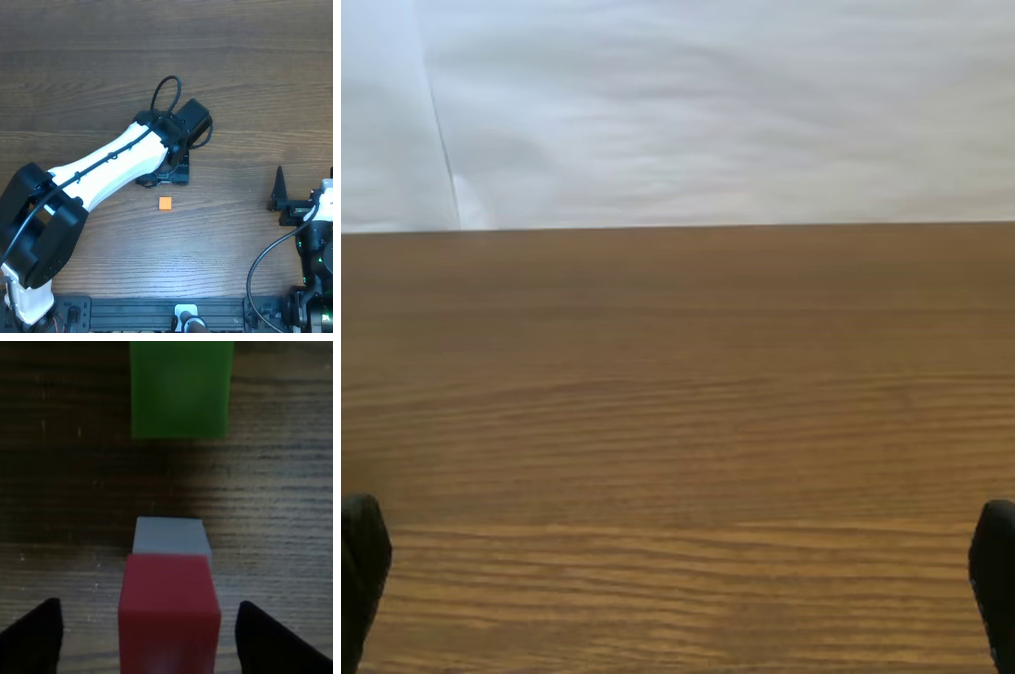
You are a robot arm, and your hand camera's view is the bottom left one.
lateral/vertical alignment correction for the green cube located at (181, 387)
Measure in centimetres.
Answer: right by 0.8 cm and up by 6.8 cm
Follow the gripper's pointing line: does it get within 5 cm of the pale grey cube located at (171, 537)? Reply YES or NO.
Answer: YES
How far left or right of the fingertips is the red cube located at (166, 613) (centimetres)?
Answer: right by 0.6 cm
